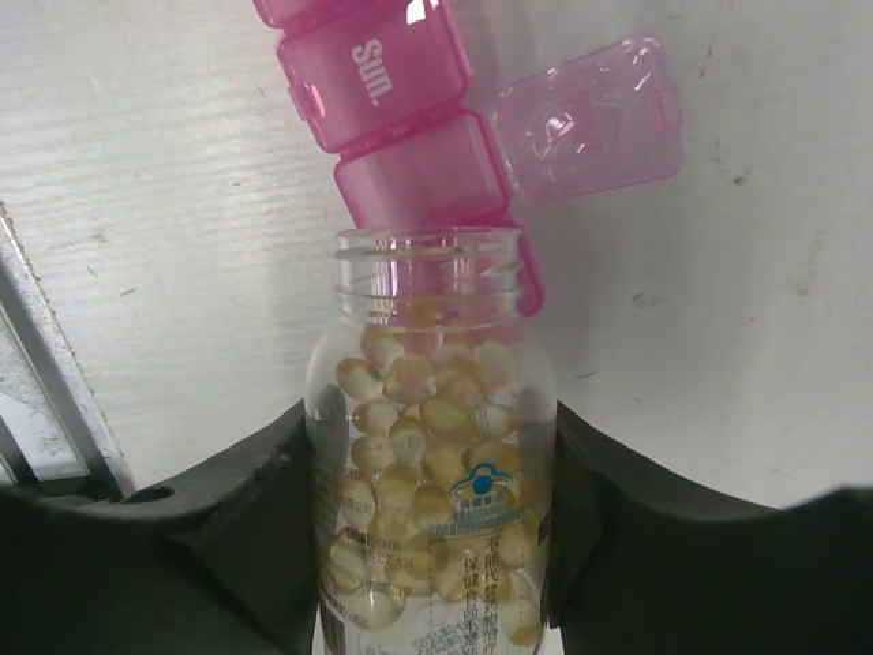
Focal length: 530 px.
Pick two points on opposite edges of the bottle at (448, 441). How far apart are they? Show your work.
Actual span ≈ 4.7 cm
Edge pixels: (313, 441), (554, 441)
Span in the image = 554 - 313 = 241 px
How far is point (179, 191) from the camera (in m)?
0.151
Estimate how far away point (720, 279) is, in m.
0.160
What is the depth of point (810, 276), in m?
0.159
